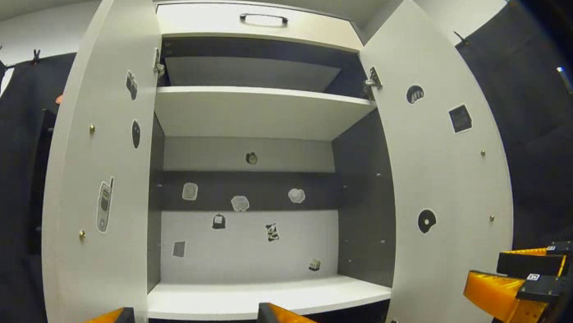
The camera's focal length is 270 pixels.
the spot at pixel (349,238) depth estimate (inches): 27
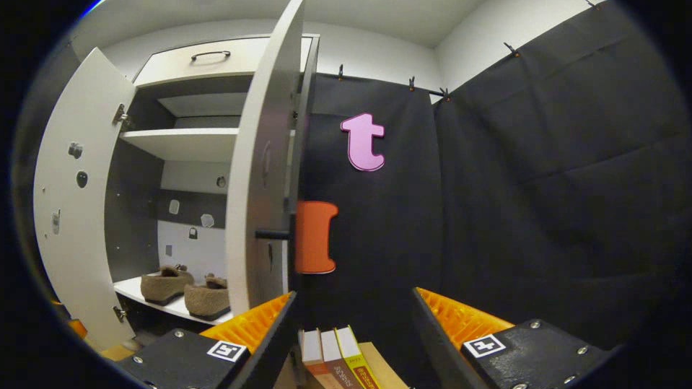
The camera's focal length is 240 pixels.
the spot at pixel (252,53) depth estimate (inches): 17
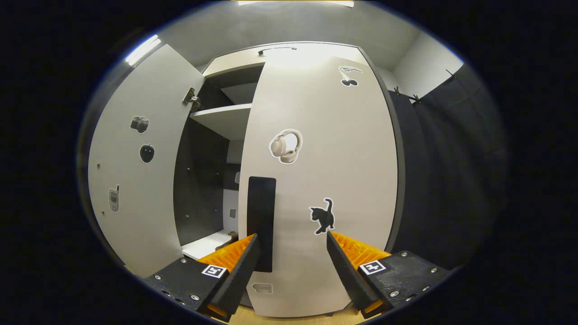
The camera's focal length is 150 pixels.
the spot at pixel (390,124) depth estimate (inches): 8
